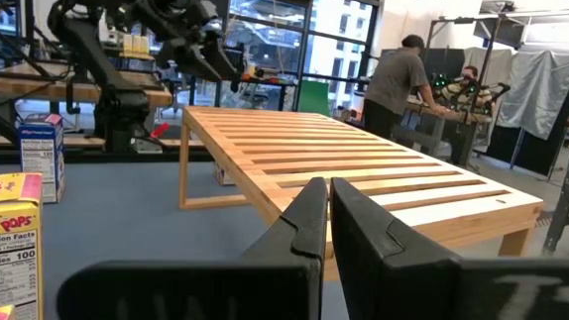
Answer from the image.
the box at <15, 289> L-R distance from jaws (centimeters; count left as positive): 24
gripper approach distance the box at <15, 289> (centimeters): 10
the box at <15, 289> height off gripper centerline, wrist view (centimeters; positive means down): 15
